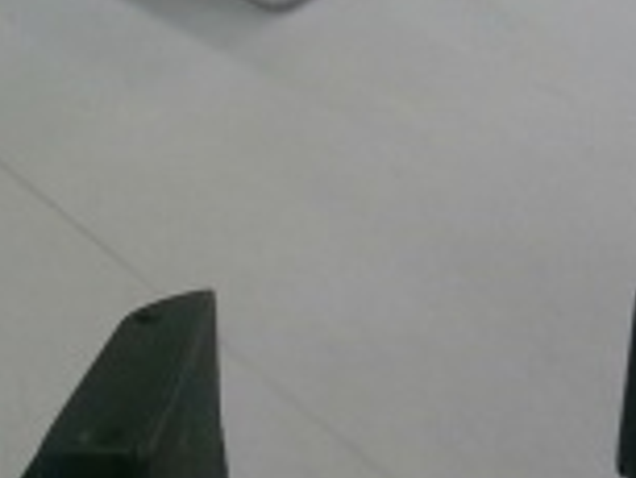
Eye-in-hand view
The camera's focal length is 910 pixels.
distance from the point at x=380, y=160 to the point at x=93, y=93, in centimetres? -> 8.0
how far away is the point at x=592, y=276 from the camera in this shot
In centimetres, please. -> 18.9
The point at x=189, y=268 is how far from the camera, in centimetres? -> 19.8
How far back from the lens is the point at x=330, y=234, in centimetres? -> 20.1
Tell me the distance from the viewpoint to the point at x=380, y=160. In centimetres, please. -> 21.7
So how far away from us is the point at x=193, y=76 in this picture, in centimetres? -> 24.3
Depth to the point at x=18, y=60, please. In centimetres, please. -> 25.3
